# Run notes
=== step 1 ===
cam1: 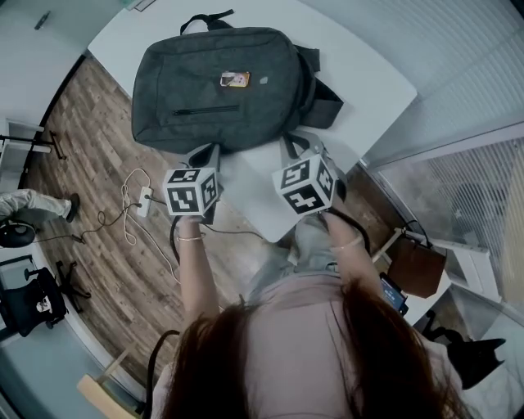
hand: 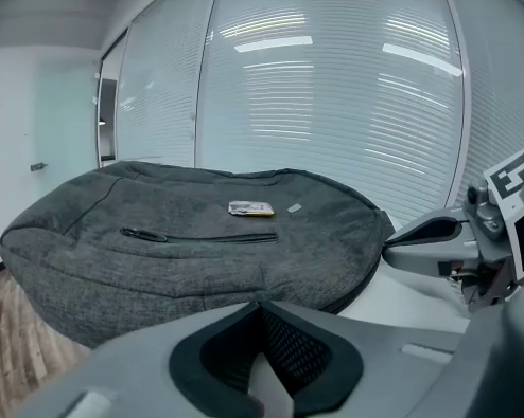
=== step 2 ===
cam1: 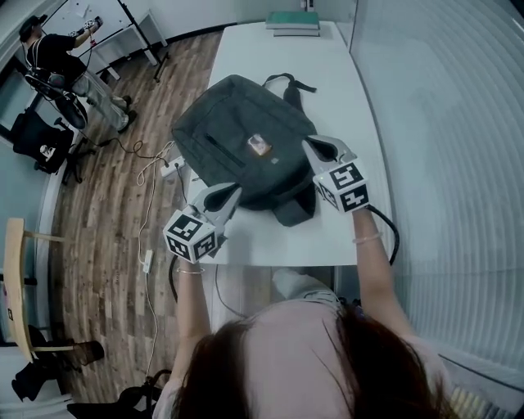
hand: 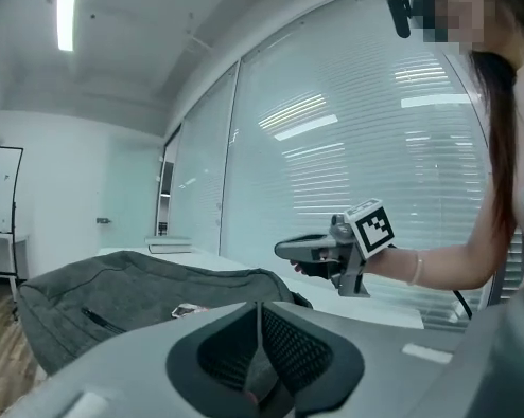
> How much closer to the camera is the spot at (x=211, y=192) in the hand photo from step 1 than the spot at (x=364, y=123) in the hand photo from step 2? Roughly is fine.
162 millimeters
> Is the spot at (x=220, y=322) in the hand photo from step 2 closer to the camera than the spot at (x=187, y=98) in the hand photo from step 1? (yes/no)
yes
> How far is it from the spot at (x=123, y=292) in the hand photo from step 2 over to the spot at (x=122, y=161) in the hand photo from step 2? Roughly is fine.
2774 millimeters
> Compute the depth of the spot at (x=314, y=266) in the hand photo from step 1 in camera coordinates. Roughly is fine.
130 millimeters
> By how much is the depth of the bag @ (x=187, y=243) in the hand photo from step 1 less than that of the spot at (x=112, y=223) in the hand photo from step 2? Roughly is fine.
1694 millimeters
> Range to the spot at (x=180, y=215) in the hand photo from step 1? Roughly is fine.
181 millimeters
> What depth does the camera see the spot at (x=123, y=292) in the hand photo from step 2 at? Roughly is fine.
200 millimeters
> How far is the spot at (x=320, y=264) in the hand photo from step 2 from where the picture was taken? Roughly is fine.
252 millimeters
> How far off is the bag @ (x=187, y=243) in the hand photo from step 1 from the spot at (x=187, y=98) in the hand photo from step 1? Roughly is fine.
887 millimeters
